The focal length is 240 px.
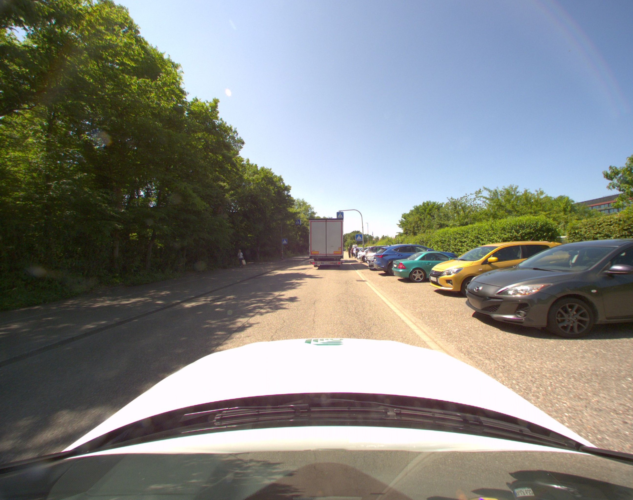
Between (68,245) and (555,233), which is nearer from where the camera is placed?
(68,245)

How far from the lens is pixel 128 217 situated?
10653mm

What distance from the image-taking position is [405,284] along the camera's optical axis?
31.8 feet

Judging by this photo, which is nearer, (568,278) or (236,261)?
(568,278)

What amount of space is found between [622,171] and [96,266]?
20.1 meters

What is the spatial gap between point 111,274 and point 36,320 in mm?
6427

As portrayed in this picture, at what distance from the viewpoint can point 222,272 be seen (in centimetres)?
1725

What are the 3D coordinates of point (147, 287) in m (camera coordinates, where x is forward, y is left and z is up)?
(10.31, 7.53, -1.69)

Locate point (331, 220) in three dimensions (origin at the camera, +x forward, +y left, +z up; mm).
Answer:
(17288, -771, 2009)

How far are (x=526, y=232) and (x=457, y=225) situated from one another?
8276 millimetres

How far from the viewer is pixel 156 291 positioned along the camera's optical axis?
925cm

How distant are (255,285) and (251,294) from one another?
2187 mm

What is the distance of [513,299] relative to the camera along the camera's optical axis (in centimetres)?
395

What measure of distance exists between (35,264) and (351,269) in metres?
15.8

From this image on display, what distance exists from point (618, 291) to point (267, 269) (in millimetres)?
18057

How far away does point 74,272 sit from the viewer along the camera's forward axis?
9.71 metres

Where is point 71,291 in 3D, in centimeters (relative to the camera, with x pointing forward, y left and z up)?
(850, 895, -151)

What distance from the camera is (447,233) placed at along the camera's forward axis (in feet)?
55.9

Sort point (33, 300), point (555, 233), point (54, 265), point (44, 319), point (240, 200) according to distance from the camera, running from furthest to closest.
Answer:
point (240, 200)
point (555, 233)
point (54, 265)
point (33, 300)
point (44, 319)

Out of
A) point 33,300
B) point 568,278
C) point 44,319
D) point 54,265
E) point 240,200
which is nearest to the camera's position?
point 568,278

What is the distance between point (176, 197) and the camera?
1377 cm

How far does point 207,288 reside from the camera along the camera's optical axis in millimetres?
10027

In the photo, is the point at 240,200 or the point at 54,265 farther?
the point at 240,200
